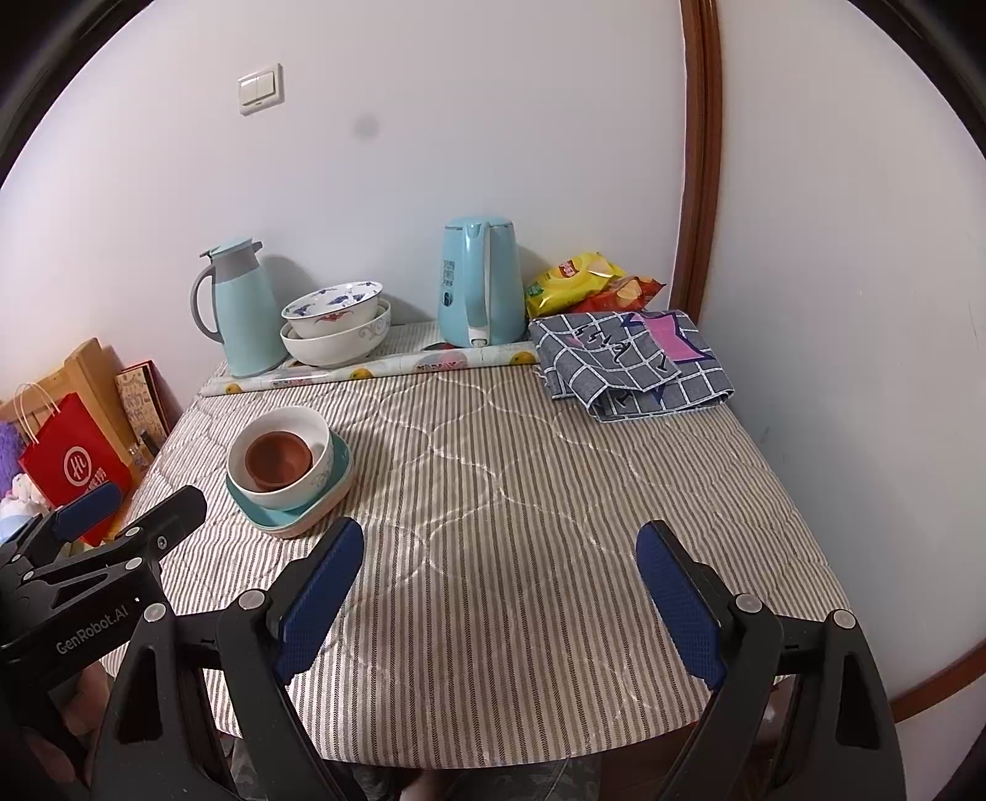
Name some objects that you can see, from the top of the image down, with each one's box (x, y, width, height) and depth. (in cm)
1. blue electric kettle: [438, 217, 88, 131]; 50.1 cm
2. light blue thermos jug: [190, 238, 98, 140]; 52.2 cm
3. yellow chip bag: [525, 252, 101, 66]; 61.0 cm
4. red snack bag: [565, 276, 101, 37]; 55.7 cm
5. white bowl: [282, 282, 101, 56]; 64.3 cm
6. white bowl: [280, 299, 111, 68]; 53.0 cm
7. folded checkered cloth: [529, 311, 204, 110]; 50.5 cm
8. white bowl: [227, 406, 106, 104]; 37.6 cm
9. brown bowl: [244, 431, 69, 61]; 34.5 cm

